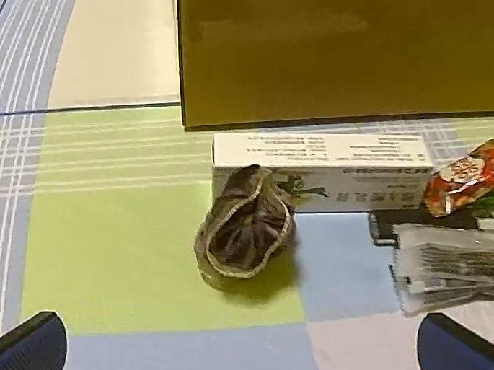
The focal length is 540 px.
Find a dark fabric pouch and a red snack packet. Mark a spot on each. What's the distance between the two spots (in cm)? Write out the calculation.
Dark fabric pouch: pixel (243, 227), depth ~ 25.8 cm
Red snack packet: pixel (470, 180), depth ~ 31.0 cm
Offset across the image ~ 14.1 cm
Depth offset = 31.0 - 25.8 = 5.2 cm
Total distance = sqrt(offset across the image**2 + depth offset**2) = sqrt(14.1**2 + 5.2**2) = 15.0 cm
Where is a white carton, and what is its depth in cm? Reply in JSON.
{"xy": [322, 162], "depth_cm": 29.4}
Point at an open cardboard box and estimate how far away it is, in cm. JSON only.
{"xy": [391, 40], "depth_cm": 31.8}
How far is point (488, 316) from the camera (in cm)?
27.4
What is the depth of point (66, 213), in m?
0.31
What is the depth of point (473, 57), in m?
0.34
